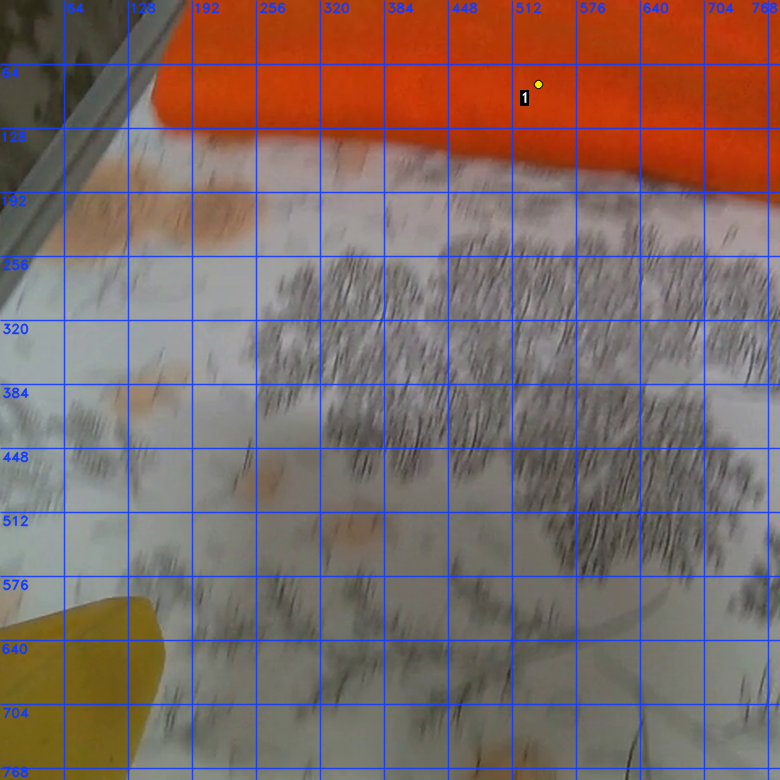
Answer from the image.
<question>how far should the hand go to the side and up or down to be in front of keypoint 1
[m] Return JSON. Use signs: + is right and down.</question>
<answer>{"right_m": 0.021, "down_m": -0.072}</answer>
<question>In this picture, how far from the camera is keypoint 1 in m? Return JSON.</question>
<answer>{"estimate_m": 0.189}</answer>
